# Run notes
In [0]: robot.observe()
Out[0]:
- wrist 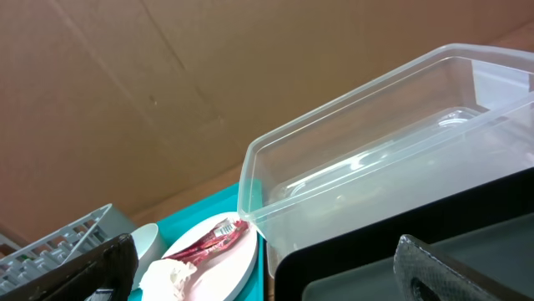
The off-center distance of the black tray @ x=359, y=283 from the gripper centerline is 9 cm right.
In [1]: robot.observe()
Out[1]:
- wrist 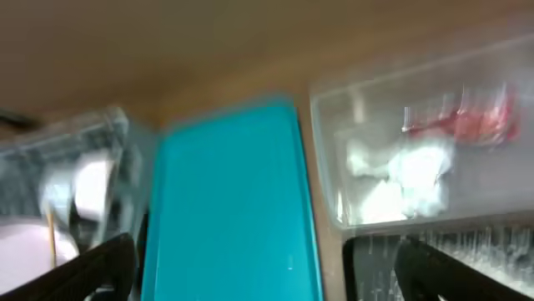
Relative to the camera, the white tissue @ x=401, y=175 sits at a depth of 37 cm.
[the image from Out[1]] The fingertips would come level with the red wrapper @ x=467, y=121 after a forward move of 27 cm.
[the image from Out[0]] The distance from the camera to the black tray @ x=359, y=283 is 26 cm.
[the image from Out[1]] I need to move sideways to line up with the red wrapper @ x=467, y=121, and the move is 27 cm right.
